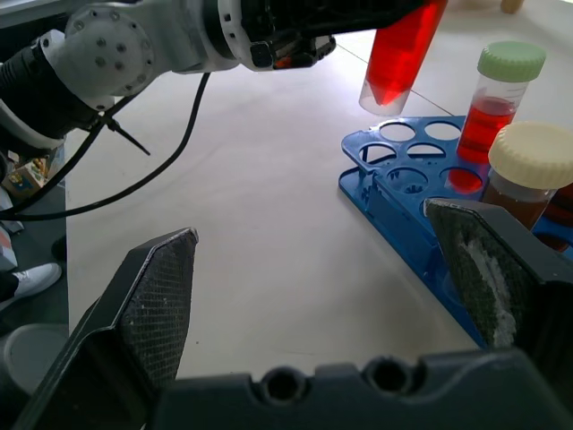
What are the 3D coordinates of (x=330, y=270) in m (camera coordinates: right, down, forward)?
(0.035, 0.040, 0.253)

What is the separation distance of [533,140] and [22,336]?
0.446 m

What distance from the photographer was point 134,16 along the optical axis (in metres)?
0.206

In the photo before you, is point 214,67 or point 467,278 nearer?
point 467,278

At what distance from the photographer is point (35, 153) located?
24.2 centimetres

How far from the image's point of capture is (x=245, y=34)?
19.7cm

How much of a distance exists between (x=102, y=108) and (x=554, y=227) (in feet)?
0.975

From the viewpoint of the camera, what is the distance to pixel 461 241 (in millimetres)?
83

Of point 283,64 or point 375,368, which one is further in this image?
point 283,64

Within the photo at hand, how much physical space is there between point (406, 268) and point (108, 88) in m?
0.234

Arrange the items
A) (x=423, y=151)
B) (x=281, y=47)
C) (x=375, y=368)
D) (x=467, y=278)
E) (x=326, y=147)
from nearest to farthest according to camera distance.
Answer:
(x=375, y=368)
(x=467, y=278)
(x=281, y=47)
(x=423, y=151)
(x=326, y=147)

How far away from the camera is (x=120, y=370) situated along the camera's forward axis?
6.3cm

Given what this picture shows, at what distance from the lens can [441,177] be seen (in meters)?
0.250

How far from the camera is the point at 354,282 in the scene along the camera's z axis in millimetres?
246

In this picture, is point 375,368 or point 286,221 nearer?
point 375,368

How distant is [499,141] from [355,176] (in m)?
0.165

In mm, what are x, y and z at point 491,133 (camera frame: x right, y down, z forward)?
(137, -54, 229)

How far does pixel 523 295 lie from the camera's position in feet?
0.204

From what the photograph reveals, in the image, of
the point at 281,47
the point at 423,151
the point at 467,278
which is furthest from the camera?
the point at 423,151

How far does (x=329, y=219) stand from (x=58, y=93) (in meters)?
0.207

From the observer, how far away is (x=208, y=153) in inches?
13.89

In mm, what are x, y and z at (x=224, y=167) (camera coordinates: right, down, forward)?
(-55, -46, 338)

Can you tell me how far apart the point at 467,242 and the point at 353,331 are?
0.513 ft
